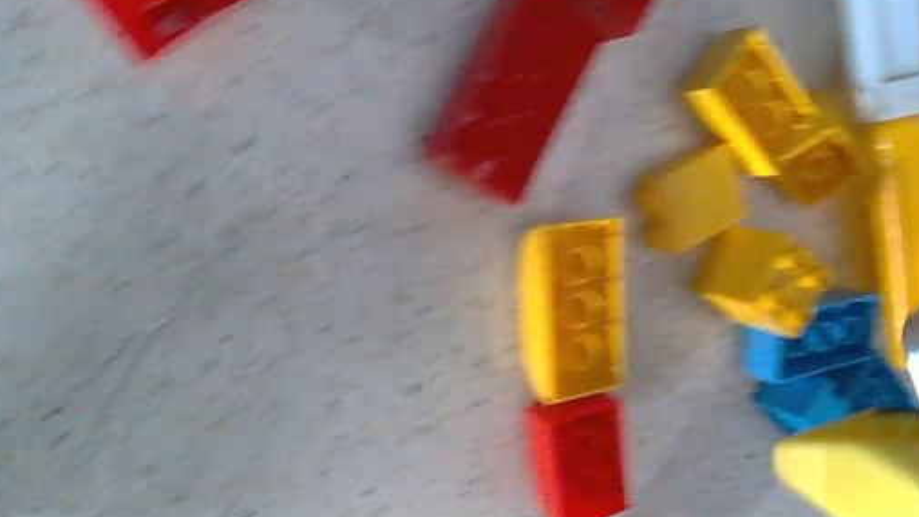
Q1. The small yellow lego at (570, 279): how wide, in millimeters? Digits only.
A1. 37

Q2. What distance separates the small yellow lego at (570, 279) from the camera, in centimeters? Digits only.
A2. 24.7

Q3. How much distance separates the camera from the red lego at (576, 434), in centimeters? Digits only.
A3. 26.3

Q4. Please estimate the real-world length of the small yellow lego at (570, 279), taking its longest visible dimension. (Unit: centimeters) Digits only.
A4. 6.2

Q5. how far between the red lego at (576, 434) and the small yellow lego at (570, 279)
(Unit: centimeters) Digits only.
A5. 5.9

